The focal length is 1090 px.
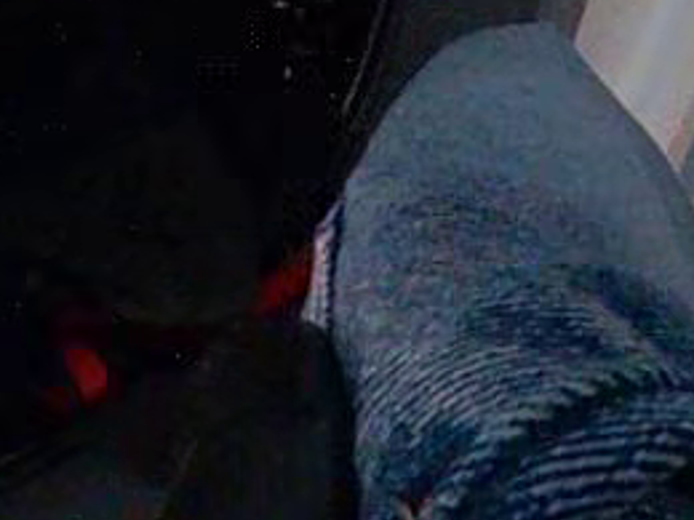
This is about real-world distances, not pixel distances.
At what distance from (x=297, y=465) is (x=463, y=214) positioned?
0.031 metres

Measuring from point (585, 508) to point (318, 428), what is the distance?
1.9 cm

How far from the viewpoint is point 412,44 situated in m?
0.393

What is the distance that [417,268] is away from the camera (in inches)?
3.22

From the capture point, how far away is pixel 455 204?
0.094 metres

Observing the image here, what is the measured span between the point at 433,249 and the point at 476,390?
0.023 meters

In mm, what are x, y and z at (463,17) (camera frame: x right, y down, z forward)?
(38, -79, 362)

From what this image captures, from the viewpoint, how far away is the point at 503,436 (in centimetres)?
5.9

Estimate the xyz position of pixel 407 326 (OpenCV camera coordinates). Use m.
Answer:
(0.004, 0.005, 0.074)

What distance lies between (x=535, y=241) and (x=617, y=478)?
0.093 feet

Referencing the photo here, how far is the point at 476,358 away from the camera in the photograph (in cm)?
6.6

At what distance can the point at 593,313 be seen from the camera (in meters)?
0.070

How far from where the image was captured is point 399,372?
0.069 meters

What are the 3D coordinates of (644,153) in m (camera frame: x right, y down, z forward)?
(0.032, -0.011, 0.120)

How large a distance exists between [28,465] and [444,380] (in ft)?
1.215

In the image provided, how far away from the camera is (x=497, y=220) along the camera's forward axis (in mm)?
89

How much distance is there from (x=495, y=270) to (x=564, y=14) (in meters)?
0.277

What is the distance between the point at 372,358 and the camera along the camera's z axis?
0.243 ft
